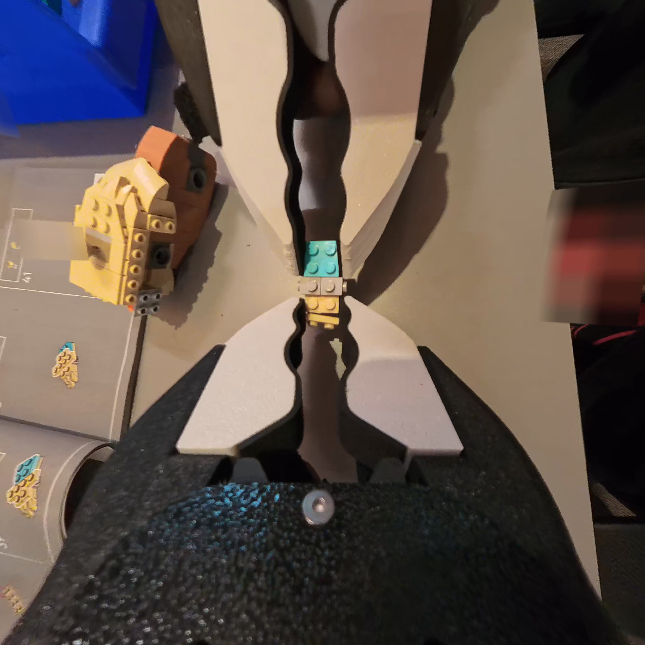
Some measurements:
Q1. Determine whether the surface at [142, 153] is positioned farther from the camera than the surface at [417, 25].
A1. yes

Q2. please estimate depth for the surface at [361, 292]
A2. roughly 162 millimetres

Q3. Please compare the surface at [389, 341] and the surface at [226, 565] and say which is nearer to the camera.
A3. the surface at [226, 565]

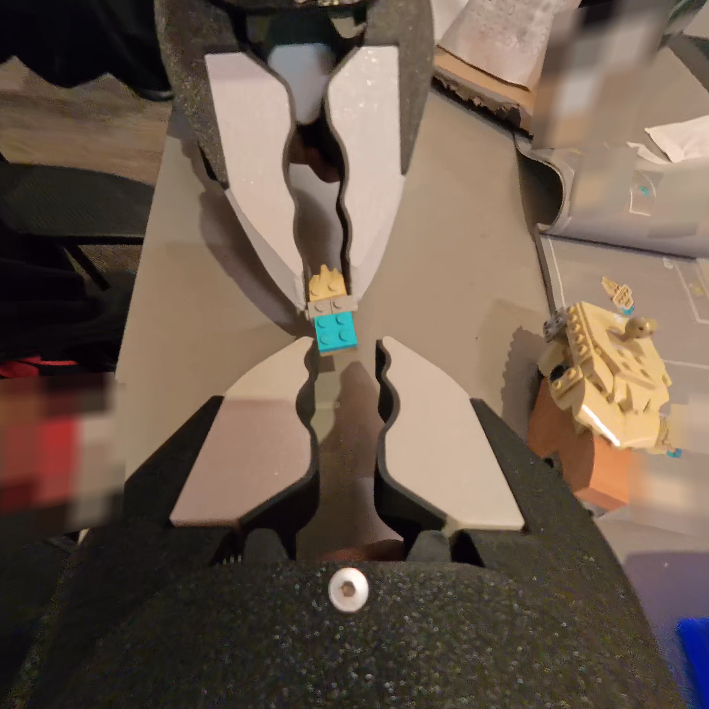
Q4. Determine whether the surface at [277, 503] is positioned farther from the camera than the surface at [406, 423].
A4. no

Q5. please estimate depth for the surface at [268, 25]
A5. roughly 114 millimetres

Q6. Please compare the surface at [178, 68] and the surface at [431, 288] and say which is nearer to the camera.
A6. the surface at [178, 68]

